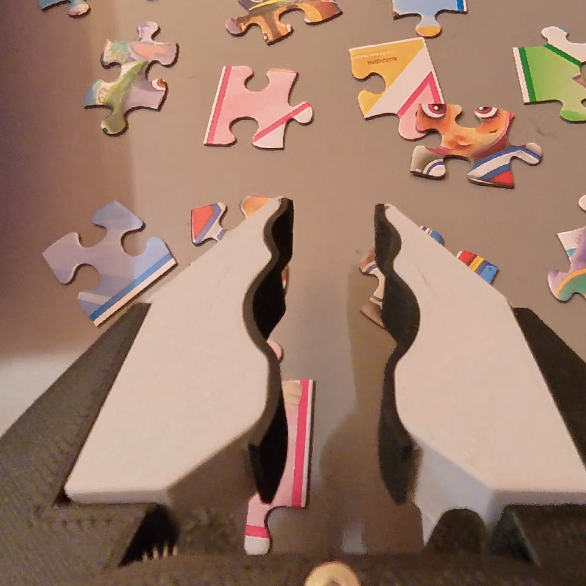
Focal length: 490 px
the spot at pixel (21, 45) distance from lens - 9 inches
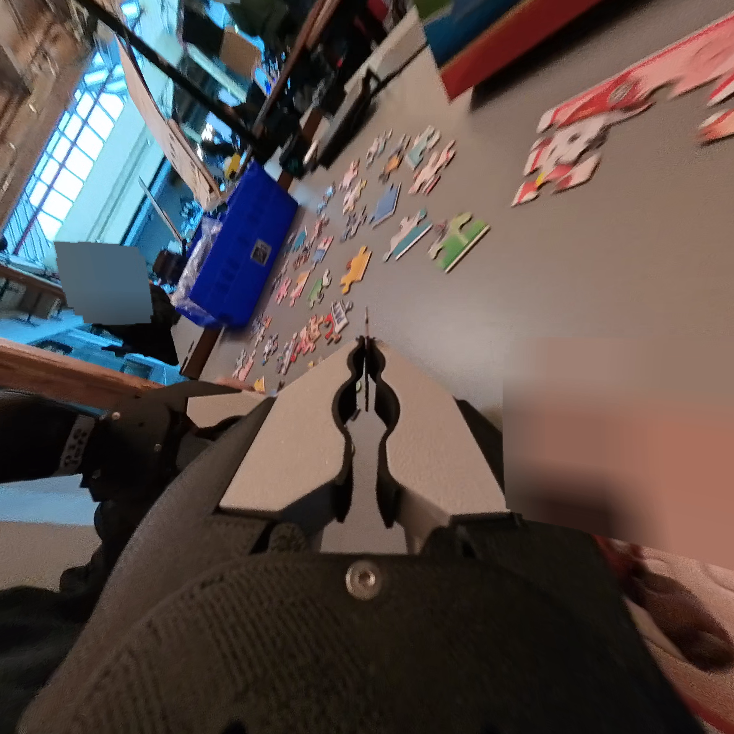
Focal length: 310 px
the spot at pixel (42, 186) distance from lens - 189 inches
